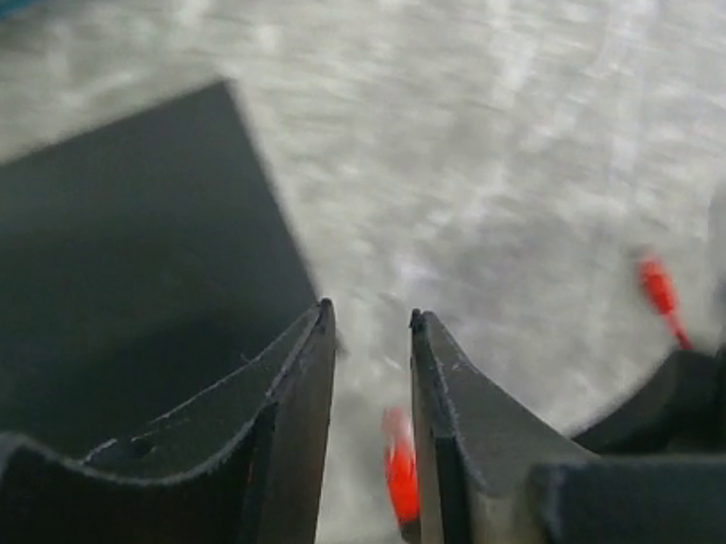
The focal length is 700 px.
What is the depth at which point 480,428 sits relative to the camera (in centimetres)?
8.5

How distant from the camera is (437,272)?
0.30 m

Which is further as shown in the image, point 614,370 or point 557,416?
point 614,370

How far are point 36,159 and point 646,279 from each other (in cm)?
33.7

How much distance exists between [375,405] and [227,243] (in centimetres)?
9.4

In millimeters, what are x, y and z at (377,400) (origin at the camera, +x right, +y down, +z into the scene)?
(6, 51, 284)

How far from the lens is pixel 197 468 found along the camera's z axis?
6.6cm

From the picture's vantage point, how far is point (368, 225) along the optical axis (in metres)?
0.28

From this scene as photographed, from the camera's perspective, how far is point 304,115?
259 mm

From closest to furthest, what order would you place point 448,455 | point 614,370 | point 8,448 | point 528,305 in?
point 8,448, point 448,455, point 528,305, point 614,370

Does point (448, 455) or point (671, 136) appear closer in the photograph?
point (448, 455)

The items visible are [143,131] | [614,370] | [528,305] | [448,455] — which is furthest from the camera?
[614,370]

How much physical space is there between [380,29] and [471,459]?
0.786 ft

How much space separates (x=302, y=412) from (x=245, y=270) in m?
0.13

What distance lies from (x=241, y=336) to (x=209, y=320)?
0.051 feet

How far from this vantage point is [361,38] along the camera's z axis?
0.27 metres

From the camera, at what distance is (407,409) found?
294 mm

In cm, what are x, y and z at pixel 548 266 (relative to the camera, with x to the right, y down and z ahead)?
(9.5, -0.3, 35.2)

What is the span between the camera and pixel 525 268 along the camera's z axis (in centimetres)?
33.9

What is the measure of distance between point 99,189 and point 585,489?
0.20 metres

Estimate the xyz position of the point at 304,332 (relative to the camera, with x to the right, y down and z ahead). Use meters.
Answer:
(-0.010, 0.011, 0.127)

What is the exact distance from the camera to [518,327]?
33.7 cm

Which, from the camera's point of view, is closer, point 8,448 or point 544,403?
point 8,448
